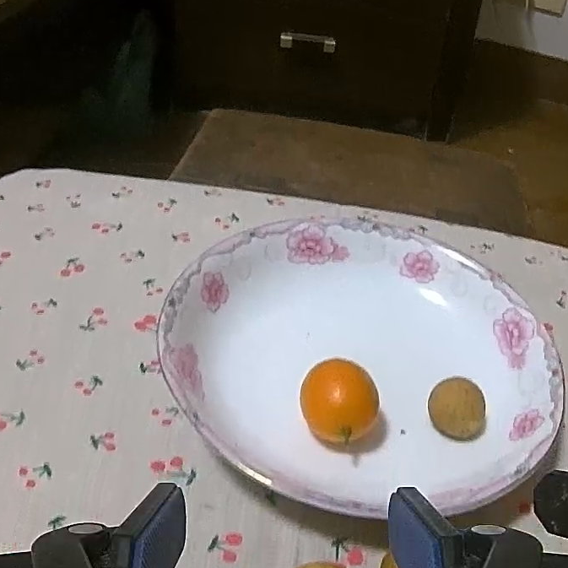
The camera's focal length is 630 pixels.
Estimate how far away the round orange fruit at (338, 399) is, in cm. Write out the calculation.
True span ~ 3.5 cm
Edge pixels: (320, 362), (358, 438)
Span in the image = sqrt((358 - 320)**2 + (438 - 362)**2) = 85 px
Distance from the camera = focal length * true span / span in the image = 630 * 3.5 / 85 = 25.9 cm
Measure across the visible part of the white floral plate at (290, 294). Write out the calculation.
True span ~ 18.1 cm
Edge pixels: (164, 302), (555, 433)
Span in the image = sqrt((555 - 164)**2 + (433 - 302)**2) = 412 px
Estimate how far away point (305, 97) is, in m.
1.05
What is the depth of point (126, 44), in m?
0.86
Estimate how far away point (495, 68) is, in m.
1.33
